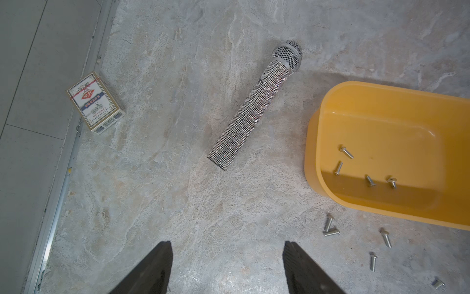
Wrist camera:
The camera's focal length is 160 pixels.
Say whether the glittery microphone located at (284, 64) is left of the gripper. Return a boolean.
false
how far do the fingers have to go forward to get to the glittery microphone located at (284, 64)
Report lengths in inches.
around 9.0 inches
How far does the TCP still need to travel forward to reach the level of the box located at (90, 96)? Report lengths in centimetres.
around 23.0 centimetres
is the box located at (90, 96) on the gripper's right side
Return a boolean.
false
